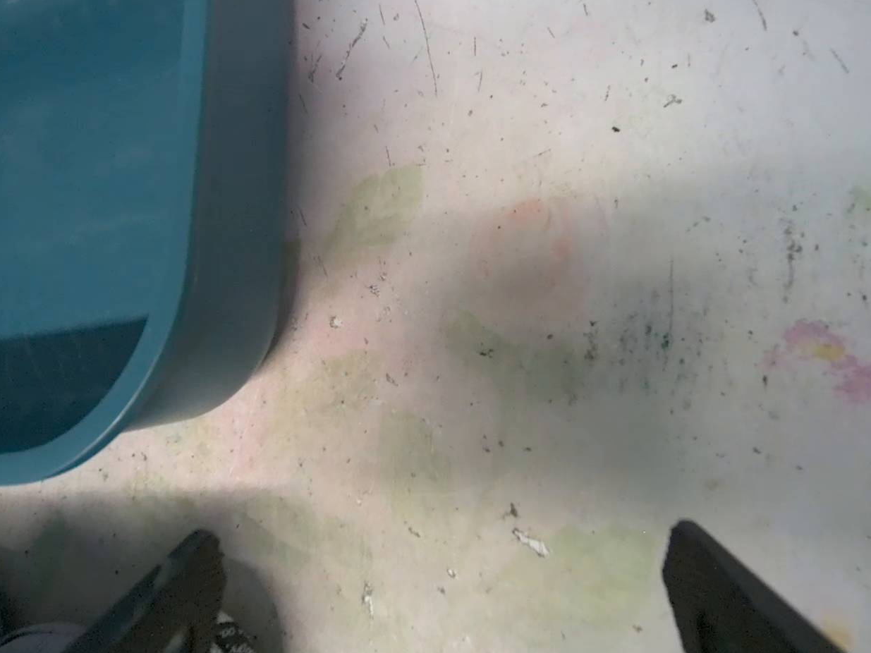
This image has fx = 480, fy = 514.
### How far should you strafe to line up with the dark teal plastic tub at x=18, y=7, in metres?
left by 0.234

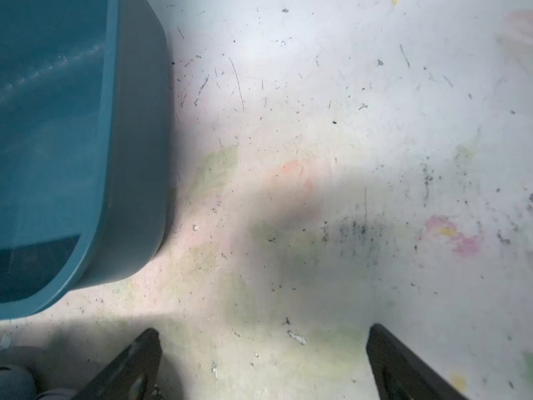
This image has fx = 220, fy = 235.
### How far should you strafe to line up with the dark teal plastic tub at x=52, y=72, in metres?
left by 0.231

